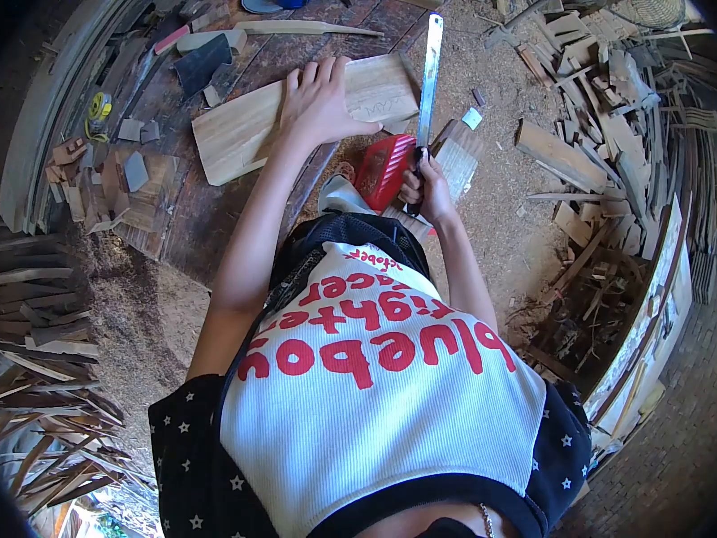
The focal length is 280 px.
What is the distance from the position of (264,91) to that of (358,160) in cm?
99.1

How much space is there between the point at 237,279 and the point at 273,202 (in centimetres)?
9.1

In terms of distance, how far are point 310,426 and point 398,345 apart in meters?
0.08

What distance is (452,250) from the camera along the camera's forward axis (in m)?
0.39

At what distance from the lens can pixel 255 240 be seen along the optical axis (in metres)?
0.28

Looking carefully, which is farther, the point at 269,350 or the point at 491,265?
the point at 491,265

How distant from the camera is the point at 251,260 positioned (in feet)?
0.92

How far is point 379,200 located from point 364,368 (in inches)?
27.34

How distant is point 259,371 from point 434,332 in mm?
125

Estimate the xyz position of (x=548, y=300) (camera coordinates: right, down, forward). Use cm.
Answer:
(122.7, 19.8, 146.2)

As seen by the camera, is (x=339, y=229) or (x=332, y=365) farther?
(x=339, y=229)

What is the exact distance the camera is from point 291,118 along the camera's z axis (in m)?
0.28

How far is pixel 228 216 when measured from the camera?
1.162 ft

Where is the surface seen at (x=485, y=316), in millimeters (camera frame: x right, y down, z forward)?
(186, 70, 371)

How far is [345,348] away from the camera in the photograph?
7.13 inches

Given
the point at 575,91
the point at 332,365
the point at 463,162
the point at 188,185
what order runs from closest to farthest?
the point at 332,365, the point at 188,185, the point at 463,162, the point at 575,91

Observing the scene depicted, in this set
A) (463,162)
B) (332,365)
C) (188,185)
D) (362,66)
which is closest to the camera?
(332,365)

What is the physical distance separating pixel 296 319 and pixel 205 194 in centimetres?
26.6

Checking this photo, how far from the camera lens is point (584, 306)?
1419mm

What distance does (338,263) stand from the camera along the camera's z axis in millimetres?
279

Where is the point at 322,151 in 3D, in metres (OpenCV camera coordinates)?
(-0.050, -0.163, 0.354)

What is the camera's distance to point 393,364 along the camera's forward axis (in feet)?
0.57
